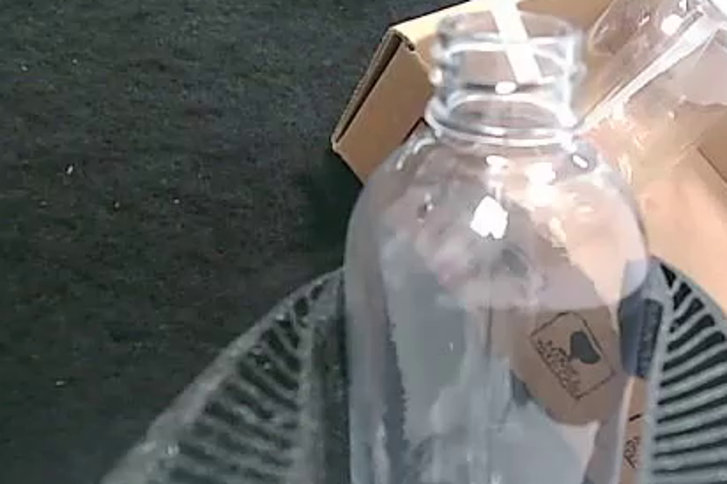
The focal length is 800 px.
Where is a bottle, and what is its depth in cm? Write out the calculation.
Location: (497, 260)
Endpoints: (347, 311), (641, 311)
Apparent span = 641 - 347 = 294 px
Actual span ~ 4.5 cm
Depth = focal length * actual span / apparent span = 800 * 4.5 / 294 = 12.2 cm
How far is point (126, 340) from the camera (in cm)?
18.0
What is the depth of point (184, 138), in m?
0.212
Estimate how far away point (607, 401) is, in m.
0.121
